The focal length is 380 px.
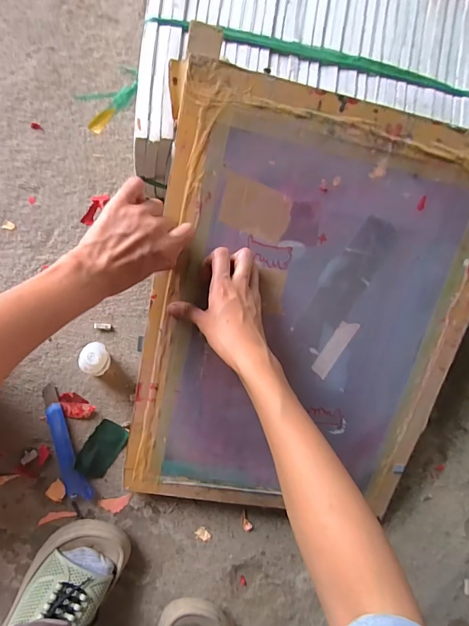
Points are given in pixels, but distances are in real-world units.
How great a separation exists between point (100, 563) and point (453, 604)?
0.568 meters

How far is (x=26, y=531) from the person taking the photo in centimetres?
42.9

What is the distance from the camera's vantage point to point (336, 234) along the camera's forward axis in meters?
0.439

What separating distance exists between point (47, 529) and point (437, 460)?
0.594 meters

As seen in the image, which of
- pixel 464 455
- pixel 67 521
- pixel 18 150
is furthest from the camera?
pixel 464 455

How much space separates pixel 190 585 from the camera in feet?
1.563

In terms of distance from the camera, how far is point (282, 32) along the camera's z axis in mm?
480

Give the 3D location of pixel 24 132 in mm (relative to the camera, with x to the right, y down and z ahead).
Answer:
(-287, -235, 517)

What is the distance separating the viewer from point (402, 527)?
57.2 centimetres

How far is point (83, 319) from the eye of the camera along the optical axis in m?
0.496

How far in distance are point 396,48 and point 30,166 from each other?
47.0cm

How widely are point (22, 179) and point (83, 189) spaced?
8.1cm

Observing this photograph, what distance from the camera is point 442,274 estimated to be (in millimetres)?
471

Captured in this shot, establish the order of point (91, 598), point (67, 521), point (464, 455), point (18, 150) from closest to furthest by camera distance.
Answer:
point (91, 598) → point (67, 521) → point (18, 150) → point (464, 455)

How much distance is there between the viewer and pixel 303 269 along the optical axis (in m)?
0.440

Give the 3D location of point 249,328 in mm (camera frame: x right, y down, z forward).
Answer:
(11, 19, 362)

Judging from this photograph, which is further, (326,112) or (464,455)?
(464,455)

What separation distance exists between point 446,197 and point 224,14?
1.011 ft

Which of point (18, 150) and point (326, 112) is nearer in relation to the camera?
point (326, 112)

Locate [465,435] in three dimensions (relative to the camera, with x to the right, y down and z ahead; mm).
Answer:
(362, 203, 624)

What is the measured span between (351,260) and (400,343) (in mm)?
120

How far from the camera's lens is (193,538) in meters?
0.487

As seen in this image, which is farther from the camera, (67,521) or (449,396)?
(449,396)
